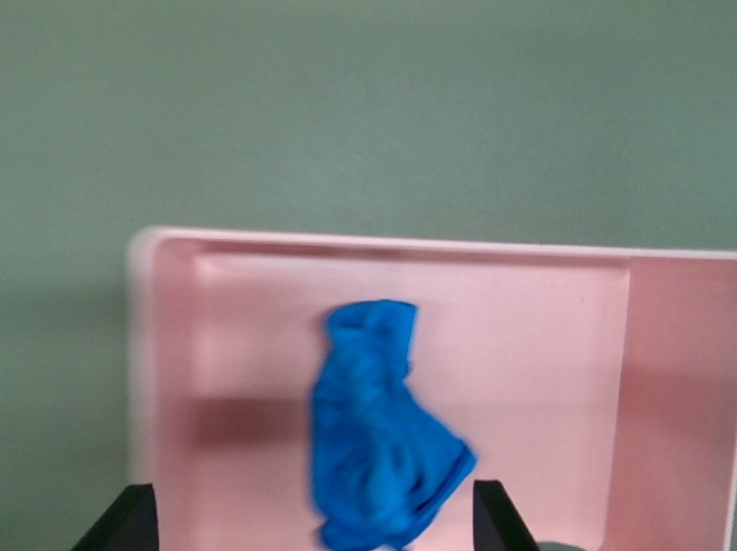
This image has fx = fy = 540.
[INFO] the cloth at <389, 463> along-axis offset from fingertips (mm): 139
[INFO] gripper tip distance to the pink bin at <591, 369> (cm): 27
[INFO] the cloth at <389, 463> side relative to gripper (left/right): right
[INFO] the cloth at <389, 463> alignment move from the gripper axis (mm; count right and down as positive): (34, 53)
